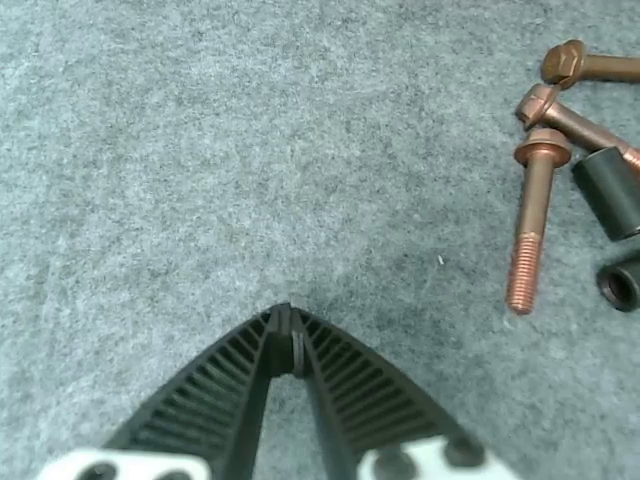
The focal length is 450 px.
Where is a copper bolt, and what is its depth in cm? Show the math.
Position in the image: (545, 150)
Endpoints: (507, 296), (549, 129)
Apparent span = sqrt((549 - 507)^2 + (296 - 129)^2) = 172 px
Real span ≈ 6.9 cm
Depth = focal length * real span / apparent span = 450 * 6.9 / 172 = 18.1 cm
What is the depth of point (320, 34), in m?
0.22
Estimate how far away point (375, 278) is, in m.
0.17
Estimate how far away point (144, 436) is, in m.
0.08
